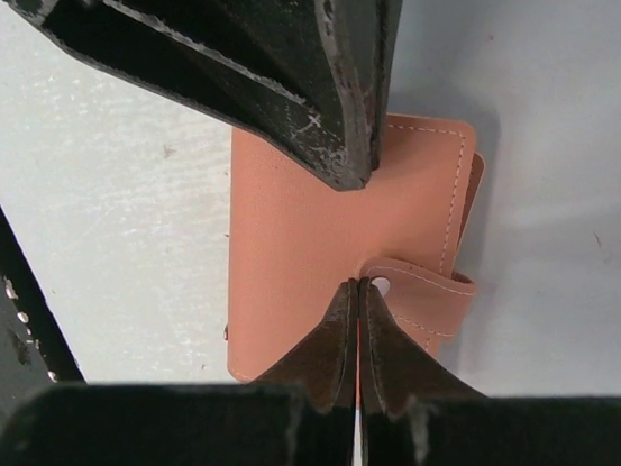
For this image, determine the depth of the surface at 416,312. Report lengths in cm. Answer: 15.2 centimeters
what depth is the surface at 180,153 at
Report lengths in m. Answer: 0.179 meters
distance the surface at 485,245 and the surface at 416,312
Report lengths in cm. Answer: 3.3 centimeters
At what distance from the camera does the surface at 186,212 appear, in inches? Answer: 7.4 inches
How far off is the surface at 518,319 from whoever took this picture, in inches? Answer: 6.4 inches
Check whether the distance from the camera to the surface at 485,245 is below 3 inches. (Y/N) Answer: N
